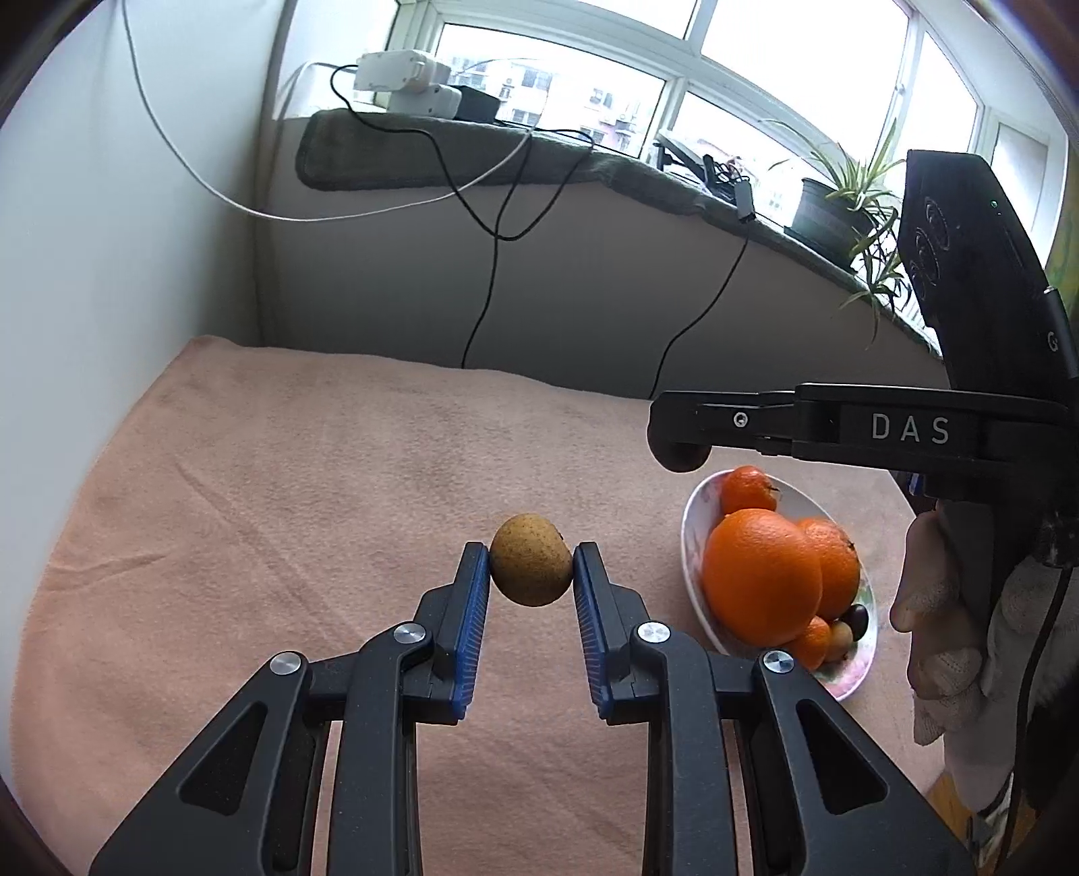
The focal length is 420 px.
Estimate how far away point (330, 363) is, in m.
0.293
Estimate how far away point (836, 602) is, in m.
0.187
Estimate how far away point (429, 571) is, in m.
0.200
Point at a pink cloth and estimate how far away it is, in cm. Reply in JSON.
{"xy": [275, 500], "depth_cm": 20.0}
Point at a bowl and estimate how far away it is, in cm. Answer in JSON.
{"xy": [841, 676], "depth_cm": 17.0}
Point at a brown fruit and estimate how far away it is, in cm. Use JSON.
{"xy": [530, 554], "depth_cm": 11.5}
